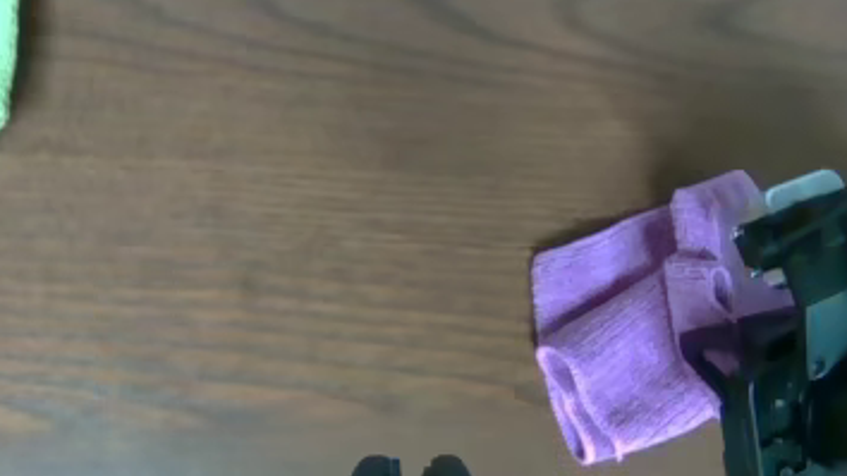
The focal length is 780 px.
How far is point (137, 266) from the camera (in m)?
0.41
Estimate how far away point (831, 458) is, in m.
0.31
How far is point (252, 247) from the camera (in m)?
0.43
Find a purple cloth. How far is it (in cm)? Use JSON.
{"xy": [647, 281], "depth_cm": 43.7}
